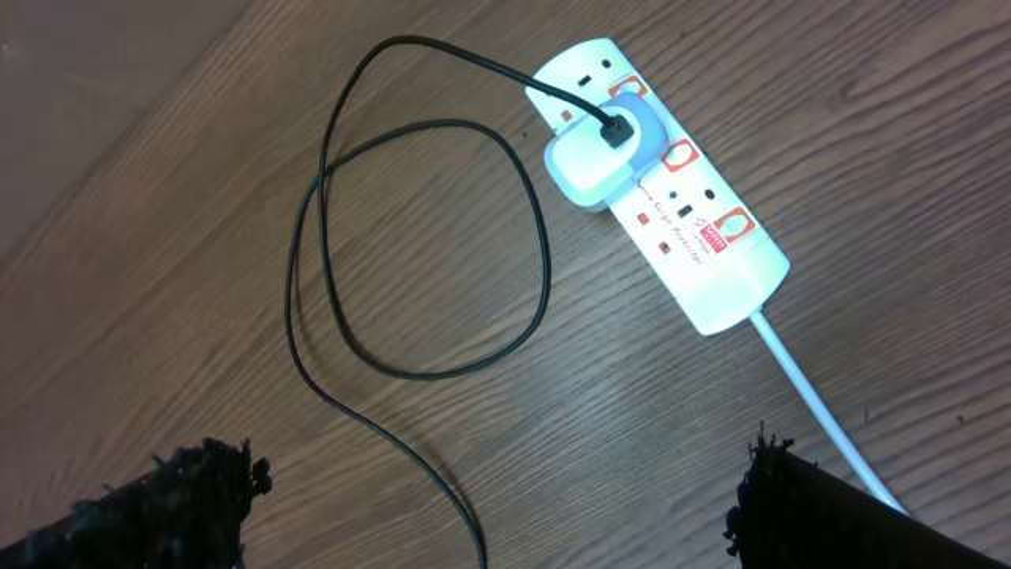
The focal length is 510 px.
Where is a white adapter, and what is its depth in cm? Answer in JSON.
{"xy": [651, 179], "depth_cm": 31.7}
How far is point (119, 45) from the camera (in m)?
0.449
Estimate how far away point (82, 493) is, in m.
0.522
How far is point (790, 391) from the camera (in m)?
0.309
